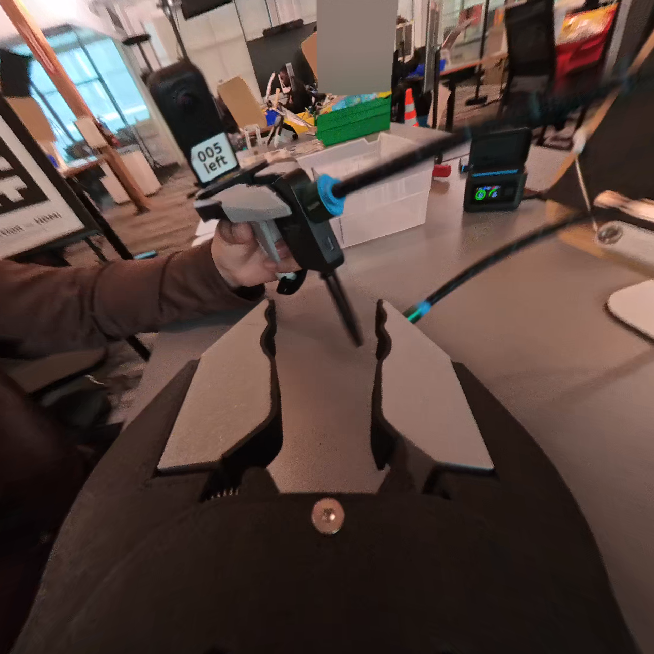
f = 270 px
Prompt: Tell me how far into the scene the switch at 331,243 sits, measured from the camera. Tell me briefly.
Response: The camera is 16.5 centimetres from the switch at 331,243.

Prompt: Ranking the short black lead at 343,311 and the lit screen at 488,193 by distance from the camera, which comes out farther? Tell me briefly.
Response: The farther one is the lit screen.

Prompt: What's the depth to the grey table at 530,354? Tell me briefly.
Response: Roughly 22.8 centimetres.

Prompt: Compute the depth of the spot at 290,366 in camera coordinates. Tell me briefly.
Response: I'd say 27.4 centimetres.

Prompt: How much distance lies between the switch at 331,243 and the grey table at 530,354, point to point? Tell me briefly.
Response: Looks like 19.2 centimetres.

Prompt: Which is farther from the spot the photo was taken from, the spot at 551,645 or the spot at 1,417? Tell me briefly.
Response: The spot at 1,417 is further away.

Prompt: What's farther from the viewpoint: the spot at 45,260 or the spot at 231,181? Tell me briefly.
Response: The spot at 45,260 is deeper.

